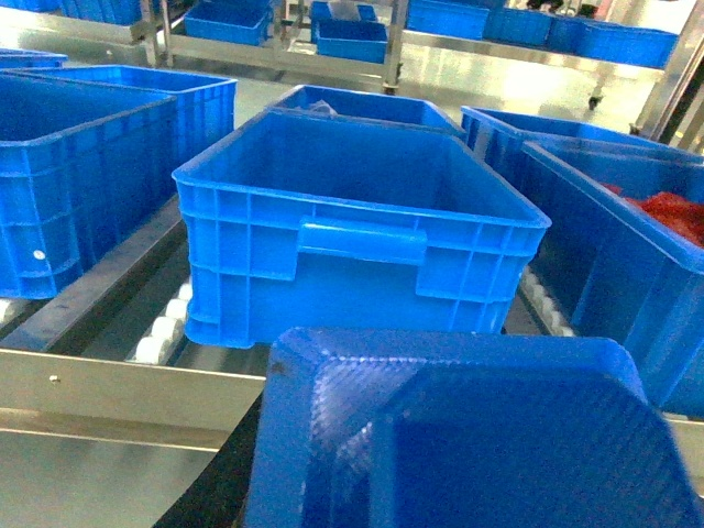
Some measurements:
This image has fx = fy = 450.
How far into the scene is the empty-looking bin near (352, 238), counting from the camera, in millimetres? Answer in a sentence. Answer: The empty-looking bin near (352, 238) appears at a camera distance of 358 mm.
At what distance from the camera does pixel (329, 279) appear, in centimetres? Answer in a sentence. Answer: The range from the camera to pixel (329, 279) is 39.2 cm.
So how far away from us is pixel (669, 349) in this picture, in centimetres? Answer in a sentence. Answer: Pixel (669, 349) sits 39.3 cm from the camera.
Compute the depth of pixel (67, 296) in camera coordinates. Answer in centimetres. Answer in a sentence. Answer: Pixel (67, 296) is at a depth of 43.9 cm.
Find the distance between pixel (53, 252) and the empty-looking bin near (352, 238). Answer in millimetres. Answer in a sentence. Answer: The 3D distance between pixel (53, 252) and the empty-looking bin near (352, 238) comes to 317 mm.
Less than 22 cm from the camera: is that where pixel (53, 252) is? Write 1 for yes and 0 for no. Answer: 0
